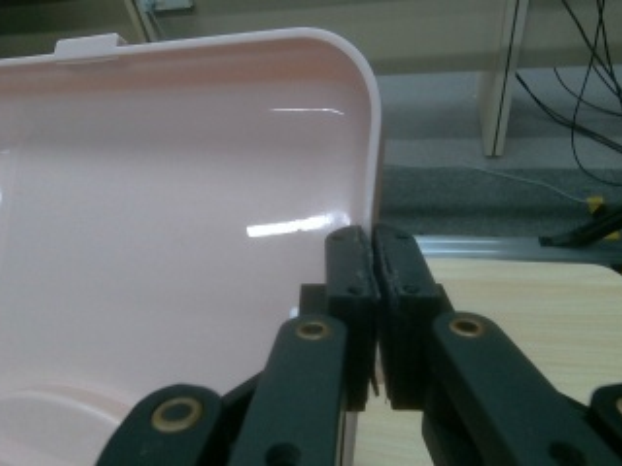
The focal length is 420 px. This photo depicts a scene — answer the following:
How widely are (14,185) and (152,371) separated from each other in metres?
0.12

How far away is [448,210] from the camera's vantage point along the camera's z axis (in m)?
1.28

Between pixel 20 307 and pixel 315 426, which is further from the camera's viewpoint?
pixel 20 307

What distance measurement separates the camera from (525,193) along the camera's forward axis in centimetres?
128.2

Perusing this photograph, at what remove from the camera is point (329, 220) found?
156 millimetres

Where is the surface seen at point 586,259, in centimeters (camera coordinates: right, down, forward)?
(70.0, 6.7, 104.1)

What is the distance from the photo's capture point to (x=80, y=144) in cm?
19.7

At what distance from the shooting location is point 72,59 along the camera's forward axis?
177mm

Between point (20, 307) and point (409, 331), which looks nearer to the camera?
point (409, 331)

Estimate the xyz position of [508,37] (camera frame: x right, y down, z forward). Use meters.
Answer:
(0.572, -0.566, 1.193)

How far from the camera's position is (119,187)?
18.9 cm

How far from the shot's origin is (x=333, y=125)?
0.16 m

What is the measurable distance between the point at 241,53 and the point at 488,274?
276 mm

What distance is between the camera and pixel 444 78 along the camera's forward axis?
1938 millimetres

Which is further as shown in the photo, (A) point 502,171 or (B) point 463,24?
(A) point 502,171

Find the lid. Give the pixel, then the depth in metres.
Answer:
(160, 195), 0.182 metres

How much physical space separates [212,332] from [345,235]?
85 millimetres

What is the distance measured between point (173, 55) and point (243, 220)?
7.0 centimetres
